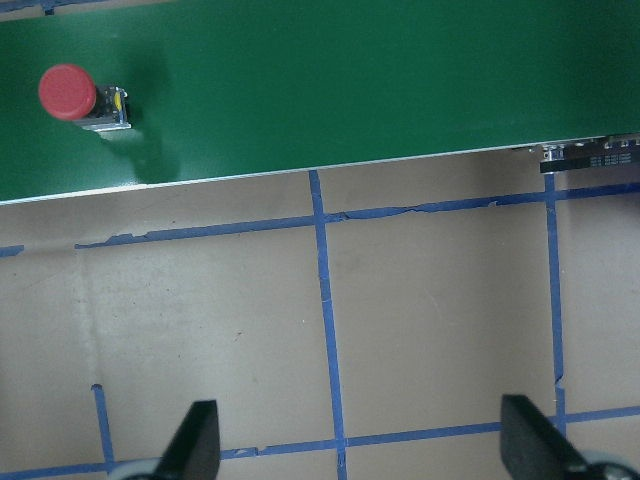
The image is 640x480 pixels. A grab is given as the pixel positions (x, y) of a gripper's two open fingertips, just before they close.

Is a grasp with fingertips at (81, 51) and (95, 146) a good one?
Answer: Yes

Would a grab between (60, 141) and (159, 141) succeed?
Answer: No

